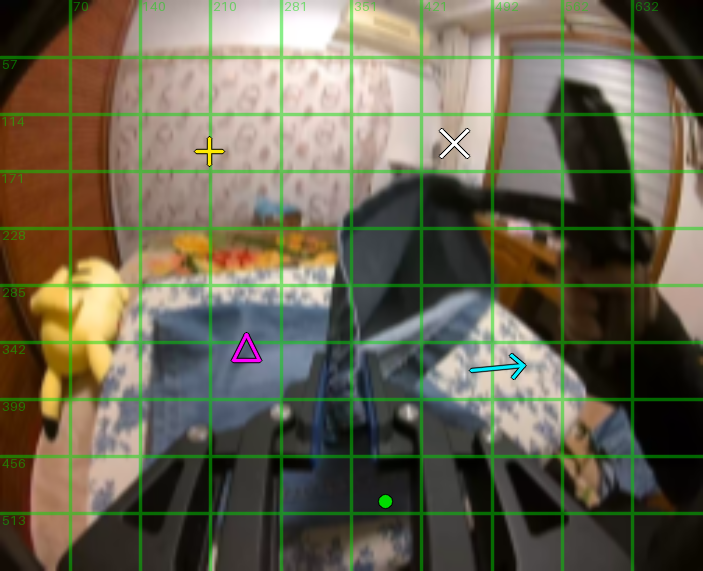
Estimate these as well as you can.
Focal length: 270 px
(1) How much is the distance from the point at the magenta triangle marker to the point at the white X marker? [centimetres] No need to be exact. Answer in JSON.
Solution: {"answer_cm": 235}
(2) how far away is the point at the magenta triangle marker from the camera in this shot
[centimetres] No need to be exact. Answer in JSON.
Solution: {"answer_cm": 25}
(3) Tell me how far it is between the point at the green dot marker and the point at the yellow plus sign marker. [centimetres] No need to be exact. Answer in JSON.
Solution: {"answer_cm": 214}
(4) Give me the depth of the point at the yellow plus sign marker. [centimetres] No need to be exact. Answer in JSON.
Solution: {"answer_cm": 160}
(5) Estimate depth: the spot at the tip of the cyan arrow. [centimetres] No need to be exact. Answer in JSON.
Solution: {"answer_cm": 35}
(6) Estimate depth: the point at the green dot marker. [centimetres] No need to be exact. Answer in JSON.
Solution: {"answer_cm": 17}
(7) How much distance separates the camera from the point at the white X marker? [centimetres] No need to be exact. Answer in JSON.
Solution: {"answer_cm": 189}
